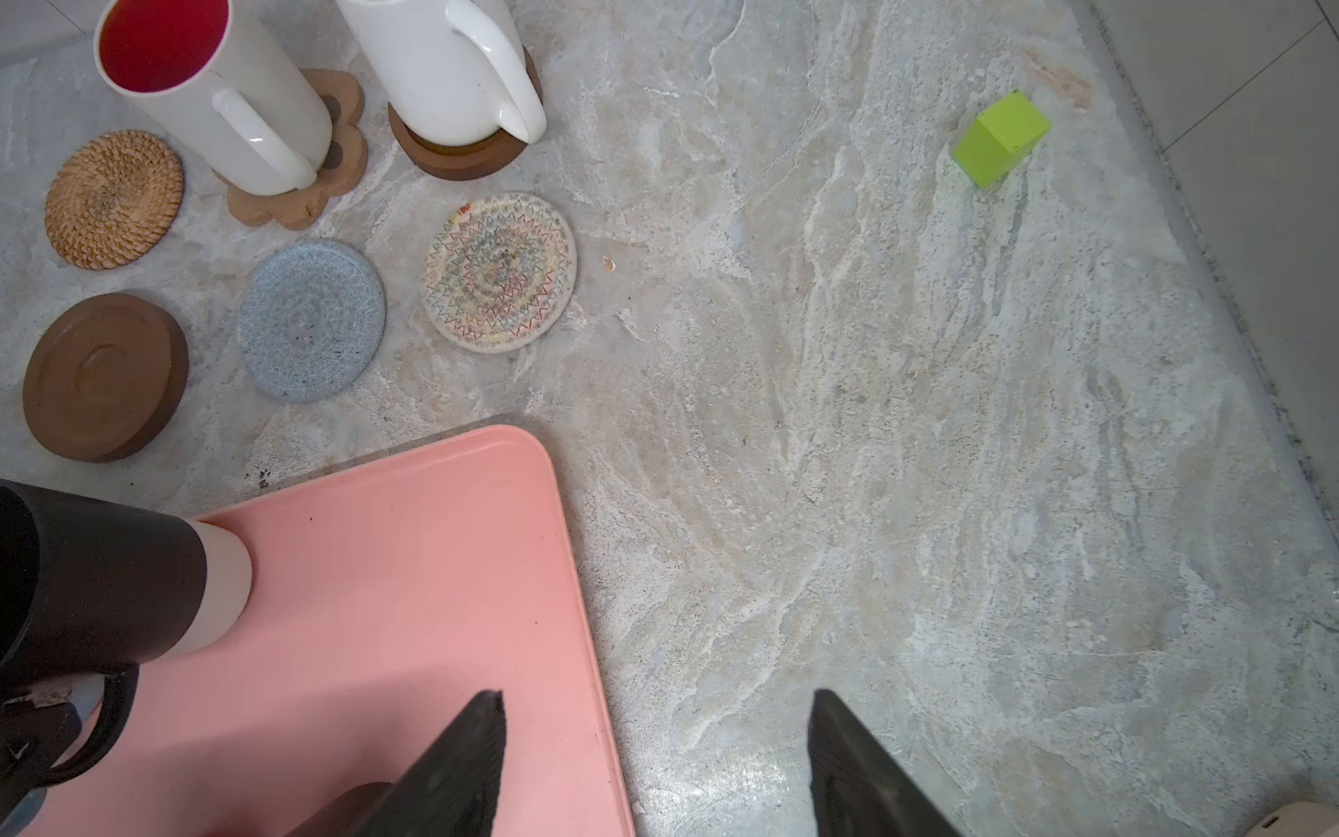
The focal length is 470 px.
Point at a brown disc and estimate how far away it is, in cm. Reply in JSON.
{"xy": [471, 161], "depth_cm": 32.1}
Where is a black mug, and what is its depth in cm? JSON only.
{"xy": [109, 570], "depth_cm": 20.8}
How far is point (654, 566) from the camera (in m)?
0.277
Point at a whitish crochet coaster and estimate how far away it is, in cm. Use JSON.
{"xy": [499, 268], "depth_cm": 31.1}
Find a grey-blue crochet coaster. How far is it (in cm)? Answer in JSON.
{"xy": [314, 306], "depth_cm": 31.8}
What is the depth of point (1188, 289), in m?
0.277
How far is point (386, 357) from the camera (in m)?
0.315
